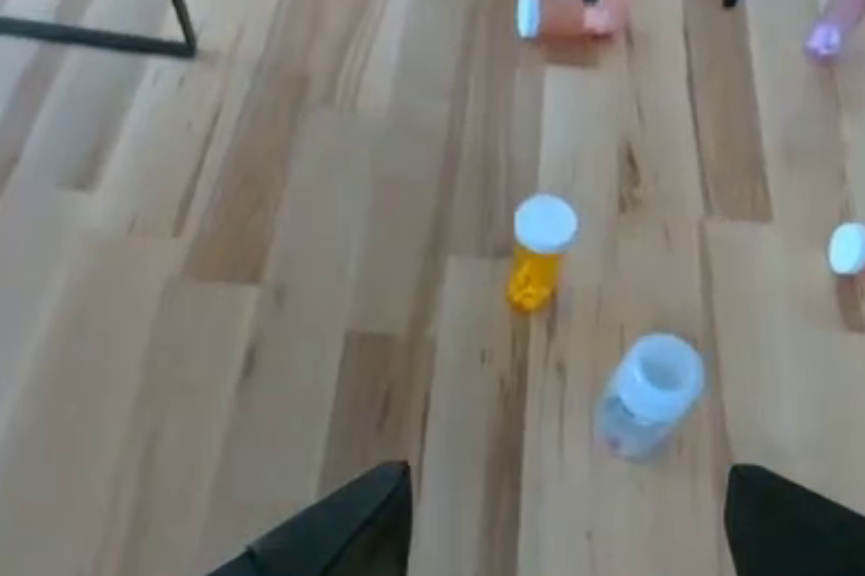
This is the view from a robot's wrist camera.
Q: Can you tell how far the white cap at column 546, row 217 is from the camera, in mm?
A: 306
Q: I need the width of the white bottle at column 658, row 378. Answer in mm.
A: 33
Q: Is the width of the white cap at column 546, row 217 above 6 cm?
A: No.
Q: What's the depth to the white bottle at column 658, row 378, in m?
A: 0.283
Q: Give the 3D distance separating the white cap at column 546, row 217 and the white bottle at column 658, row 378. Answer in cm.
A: 8.5
